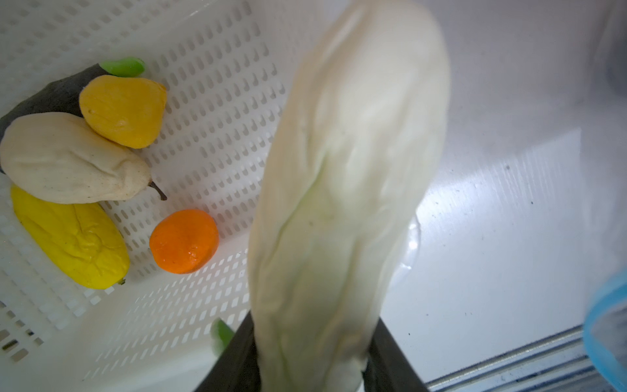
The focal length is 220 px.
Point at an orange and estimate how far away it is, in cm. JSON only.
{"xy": [184, 238], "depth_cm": 20.2}
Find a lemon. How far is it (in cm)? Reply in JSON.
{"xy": [122, 104], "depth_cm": 16.7}
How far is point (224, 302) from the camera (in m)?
0.185
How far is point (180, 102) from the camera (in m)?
0.209
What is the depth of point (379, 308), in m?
0.071
